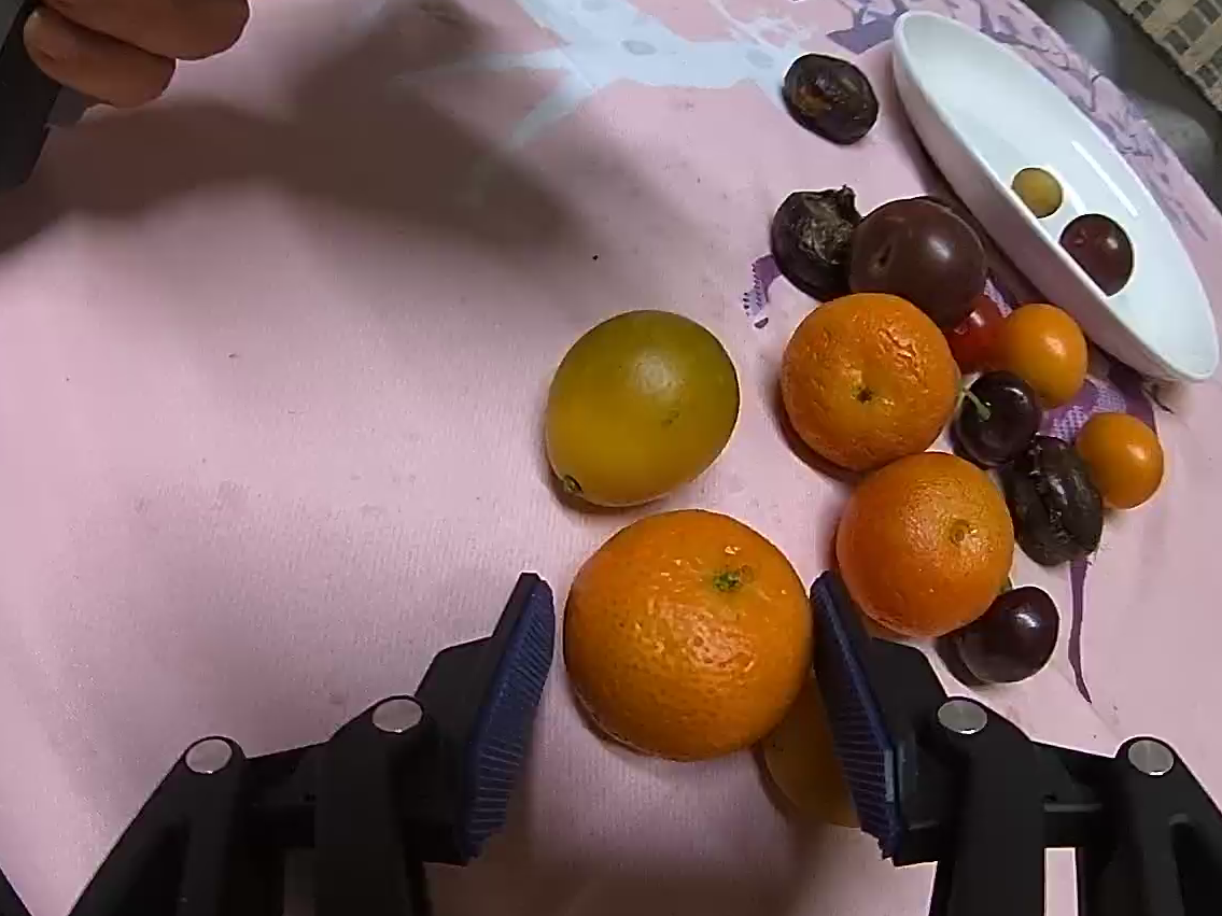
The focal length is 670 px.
Looking at the big mandarin seen at <687, 633>, how wide is it, in cm?
It measures about 4.2 centimetres.

Looking at the green-yellow citrus seen at <642, 407>, how wide is it, in cm?
It measures about 4.1 centimetres.

Need depth of the big mandarin seen at <687, 633> from the camera. Measure in cm.
About 9.9 centimetres.

